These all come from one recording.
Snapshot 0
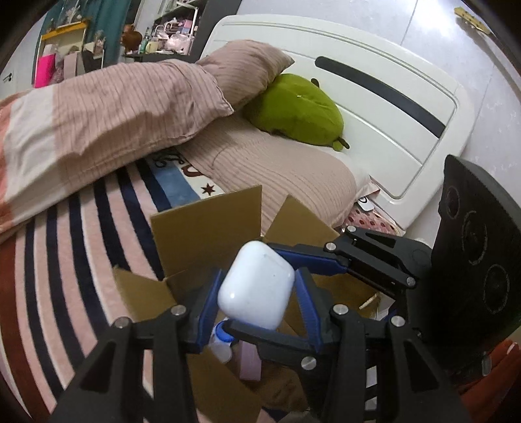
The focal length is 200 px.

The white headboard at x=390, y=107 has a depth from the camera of 46 cm.
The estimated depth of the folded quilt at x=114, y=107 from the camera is 29 cm.
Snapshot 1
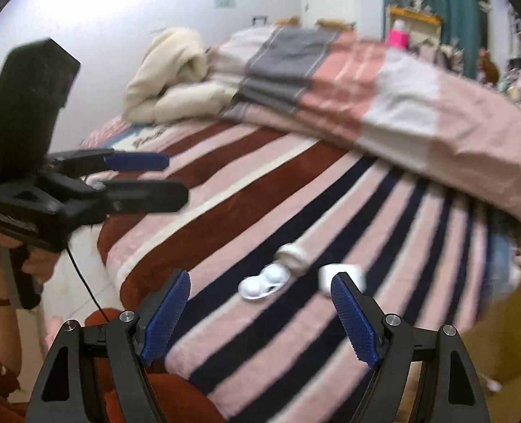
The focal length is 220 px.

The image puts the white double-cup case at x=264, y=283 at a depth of 25 cm.
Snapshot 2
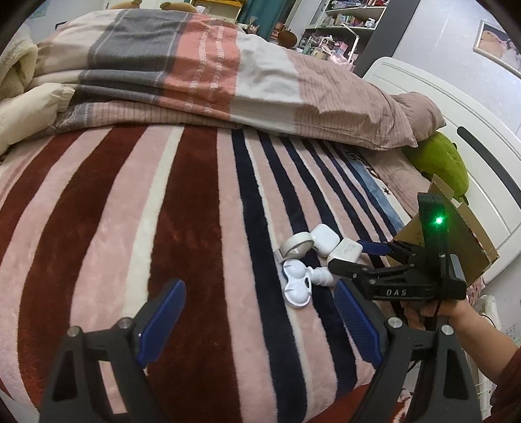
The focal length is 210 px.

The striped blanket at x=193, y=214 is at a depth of 24 cm.
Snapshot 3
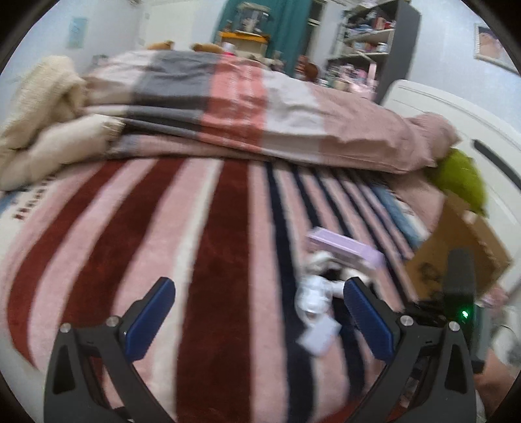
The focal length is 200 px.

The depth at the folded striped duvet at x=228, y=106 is 43 cm.
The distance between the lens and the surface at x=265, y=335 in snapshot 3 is 18 cm.
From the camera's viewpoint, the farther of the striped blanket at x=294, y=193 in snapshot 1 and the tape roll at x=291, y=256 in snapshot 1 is the striped blanket.
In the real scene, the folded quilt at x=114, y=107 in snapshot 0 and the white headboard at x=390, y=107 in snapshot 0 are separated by 77 cm, point to point.
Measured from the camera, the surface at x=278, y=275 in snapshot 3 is 25 cm away.
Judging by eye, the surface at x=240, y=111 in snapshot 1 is 56 cm from the camera.
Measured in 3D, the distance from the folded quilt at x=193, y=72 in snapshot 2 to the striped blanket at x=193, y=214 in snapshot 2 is 32 cm.
